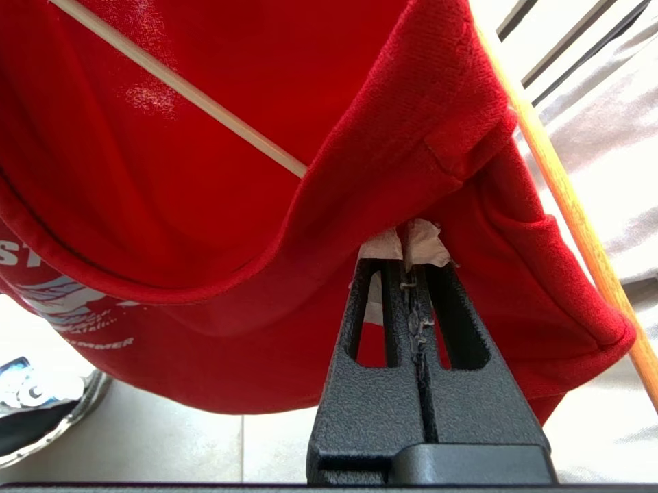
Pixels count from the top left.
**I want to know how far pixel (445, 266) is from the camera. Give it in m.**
0.112 m

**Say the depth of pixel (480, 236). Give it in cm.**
11.6 cm

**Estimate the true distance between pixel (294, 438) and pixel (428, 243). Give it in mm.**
1038 mm

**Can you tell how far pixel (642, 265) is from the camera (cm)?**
25.3 cm

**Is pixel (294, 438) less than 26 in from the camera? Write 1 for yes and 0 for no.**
0

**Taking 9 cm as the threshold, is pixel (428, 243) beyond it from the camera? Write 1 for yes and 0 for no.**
1

